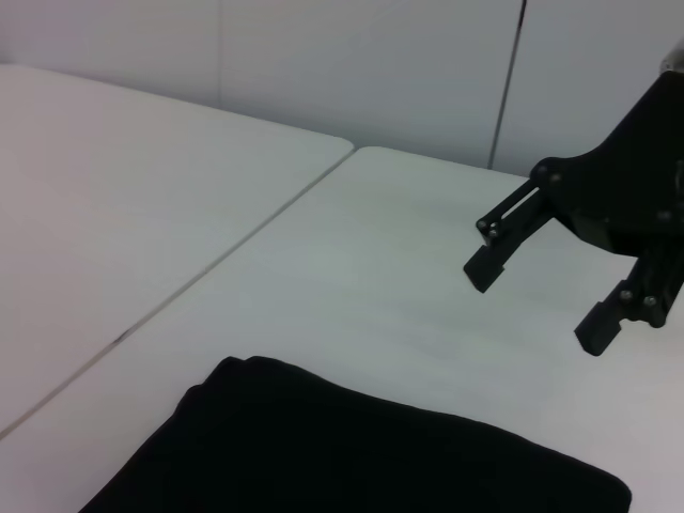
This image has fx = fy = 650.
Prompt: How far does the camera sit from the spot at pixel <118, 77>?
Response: The spot at pixel <118, 77> sits about 93.4 centimeters away.

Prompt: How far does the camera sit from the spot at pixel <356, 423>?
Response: The spot at pixel <356, 423> sits about 39.6 centimeters away.

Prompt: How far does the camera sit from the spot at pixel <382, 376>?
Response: The spot at pixel <382, 376> sits about 44.2 centimeters away.

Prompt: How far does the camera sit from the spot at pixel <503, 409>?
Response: The spot at pixel <503, 409> sits about 42.3 centimeters away.

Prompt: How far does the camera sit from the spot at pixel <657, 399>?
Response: The spot at pixel <657, 399> sits about 44.7 centimeters away.

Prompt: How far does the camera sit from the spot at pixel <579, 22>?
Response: The spot at pixel <579, 22> sits about 70.3 centimeters away.

